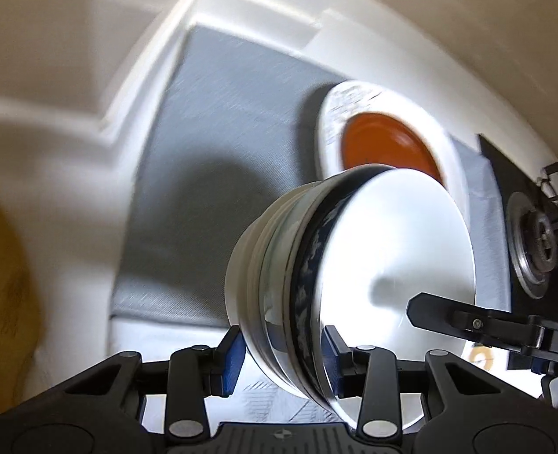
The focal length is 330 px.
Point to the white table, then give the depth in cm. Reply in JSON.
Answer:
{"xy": [68, 208], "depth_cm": 23.5}

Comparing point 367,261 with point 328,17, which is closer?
point 367,261

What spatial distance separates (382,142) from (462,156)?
0.195m

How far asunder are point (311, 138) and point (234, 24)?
0.560ft

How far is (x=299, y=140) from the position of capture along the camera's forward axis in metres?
0.335

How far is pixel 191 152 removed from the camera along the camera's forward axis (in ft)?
0.936

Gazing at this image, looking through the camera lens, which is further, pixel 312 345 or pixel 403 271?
pixel 403 271

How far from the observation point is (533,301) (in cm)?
48.2

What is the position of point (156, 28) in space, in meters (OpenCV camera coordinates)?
(-0.111, -0.183, 0.248)

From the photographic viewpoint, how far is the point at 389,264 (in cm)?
18.6

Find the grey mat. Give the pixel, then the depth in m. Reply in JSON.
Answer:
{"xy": [217, 145], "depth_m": 0.297}

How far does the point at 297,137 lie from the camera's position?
1.099 feet

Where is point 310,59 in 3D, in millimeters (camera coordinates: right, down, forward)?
(38, -214, 384)

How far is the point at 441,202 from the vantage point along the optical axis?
0.158m

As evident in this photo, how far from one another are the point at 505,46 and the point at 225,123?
50.9 centimetres

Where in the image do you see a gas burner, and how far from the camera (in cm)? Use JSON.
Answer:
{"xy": [538, 238], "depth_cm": 47.2}

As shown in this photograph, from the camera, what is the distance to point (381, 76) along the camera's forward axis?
438mm

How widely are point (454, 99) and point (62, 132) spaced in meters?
0.594

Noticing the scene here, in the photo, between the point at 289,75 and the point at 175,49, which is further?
the point at 289,75

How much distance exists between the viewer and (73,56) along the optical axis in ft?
0.684
